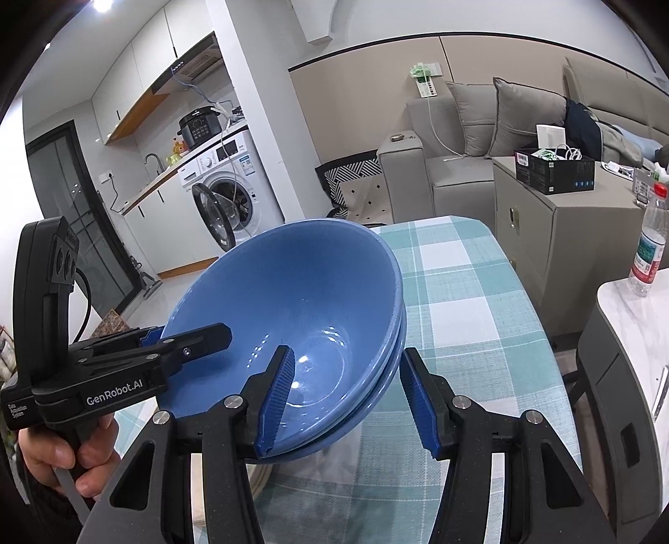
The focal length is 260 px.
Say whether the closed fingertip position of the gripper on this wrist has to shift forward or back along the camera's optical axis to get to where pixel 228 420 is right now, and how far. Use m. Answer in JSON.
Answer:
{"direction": "back", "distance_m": 0.064}

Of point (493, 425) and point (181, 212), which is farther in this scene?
point (181, 212)

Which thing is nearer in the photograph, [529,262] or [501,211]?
[529,262]

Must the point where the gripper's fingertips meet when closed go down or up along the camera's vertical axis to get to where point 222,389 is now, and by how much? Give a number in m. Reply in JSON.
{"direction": "down", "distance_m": 0.038}

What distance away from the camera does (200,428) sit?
6.6 cm

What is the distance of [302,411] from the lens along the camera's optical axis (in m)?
0.16

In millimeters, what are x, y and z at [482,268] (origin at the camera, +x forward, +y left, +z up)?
(344, -204, 33)

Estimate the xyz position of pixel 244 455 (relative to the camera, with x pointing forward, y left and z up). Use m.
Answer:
(0.062, 0.031, -0.051)

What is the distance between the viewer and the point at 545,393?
0.18 metres

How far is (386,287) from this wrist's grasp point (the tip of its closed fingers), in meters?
0.04

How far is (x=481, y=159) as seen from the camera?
109.1 centimetres

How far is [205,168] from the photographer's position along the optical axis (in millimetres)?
1249

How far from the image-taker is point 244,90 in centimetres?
96.6

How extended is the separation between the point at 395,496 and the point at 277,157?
4.695 ft

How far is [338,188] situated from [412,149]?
1.00 metres

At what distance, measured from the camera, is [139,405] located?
307mm

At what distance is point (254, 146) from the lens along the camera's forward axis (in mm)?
1189

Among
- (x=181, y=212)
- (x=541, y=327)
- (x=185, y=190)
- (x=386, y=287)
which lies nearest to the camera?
(x=386, y=287)

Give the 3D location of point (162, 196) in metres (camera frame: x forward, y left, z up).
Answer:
(1.548, 1.456, 0.736)

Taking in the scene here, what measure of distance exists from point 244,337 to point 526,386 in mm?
266

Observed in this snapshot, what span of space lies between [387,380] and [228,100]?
1971 millimetres

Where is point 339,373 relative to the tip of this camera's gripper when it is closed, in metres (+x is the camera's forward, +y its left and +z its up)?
(0.043, 0.006, -0.022)

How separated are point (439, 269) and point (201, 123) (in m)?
1.67

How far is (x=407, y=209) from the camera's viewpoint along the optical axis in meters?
1.04

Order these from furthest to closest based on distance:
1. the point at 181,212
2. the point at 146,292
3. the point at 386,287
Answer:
the point at 146,292 > the point at 181,212 > the point at 386,287

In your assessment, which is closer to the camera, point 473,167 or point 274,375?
point 274,375

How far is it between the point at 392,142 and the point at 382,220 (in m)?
0.67
